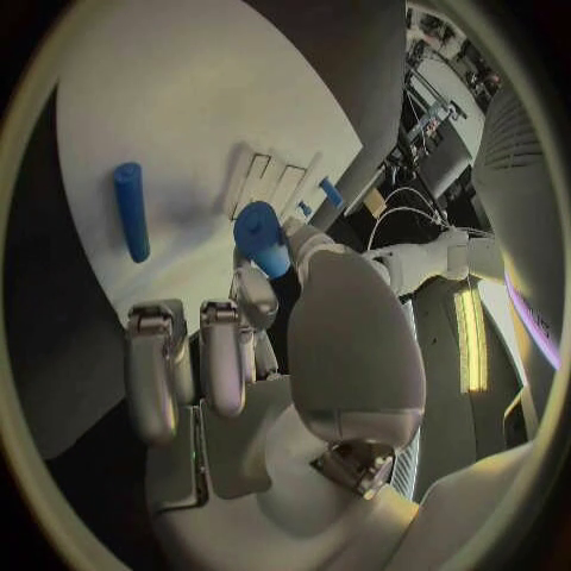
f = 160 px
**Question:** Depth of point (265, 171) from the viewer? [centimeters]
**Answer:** Roughly 11.8 centimeters.

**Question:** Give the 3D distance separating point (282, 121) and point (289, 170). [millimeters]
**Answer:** About 36 millimeters, straight-line.

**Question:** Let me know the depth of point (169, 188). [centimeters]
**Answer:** 7.9 centimeters from the camera.

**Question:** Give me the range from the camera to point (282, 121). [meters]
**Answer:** Point (282, 121) sits about 0.103 meters away.

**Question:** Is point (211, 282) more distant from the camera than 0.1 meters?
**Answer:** yes

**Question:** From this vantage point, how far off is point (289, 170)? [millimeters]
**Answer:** It's 131 millimeters away.

